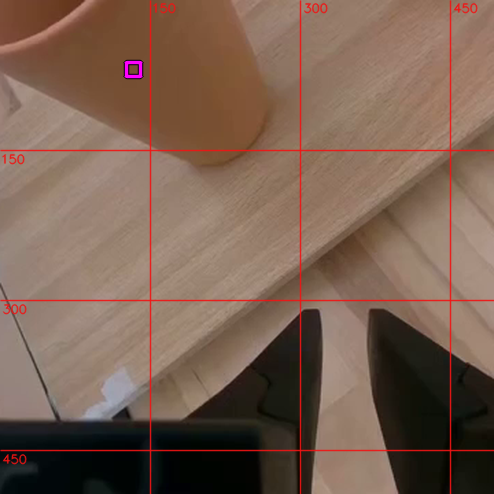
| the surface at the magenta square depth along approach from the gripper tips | 5.3 centimeters |
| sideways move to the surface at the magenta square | 6.5 centimeters left |
